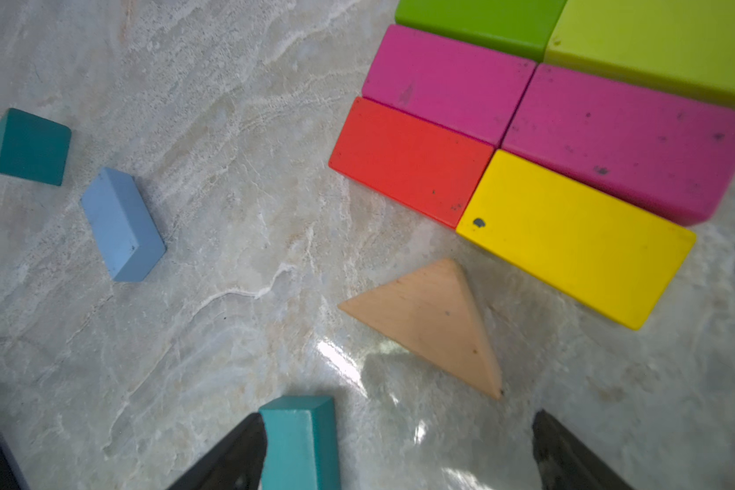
Query: How far to go forward till I'm level with the flat teal block @ (297, 453)?
Result: 0.01 m
Query: Determine whether the tan wedge @ (429, 323) is within 0.02 m of the end-effector fingertips.
Options: Yes | No
Result: No
Query: Where is the light blue block @ (123, 224) left-right relative to the gripper fingers, and how far?
Options: 0.16 m left | 0.16 m right
Result: 0.16 m left
Query: Relative to the gripper, how far over to the left or right is the flat teal block @ (297, 453)?
Options: 0.04 m right | 0.04 m left
Result: 0.04 m left
Query: How far ahead, along the approach direction, is the light blue block @ (123, 224) from the gripper fingers?
Options: 0.22 m | 0.33 m | 0.14 m | 0.09 m
Result: 0.09 m
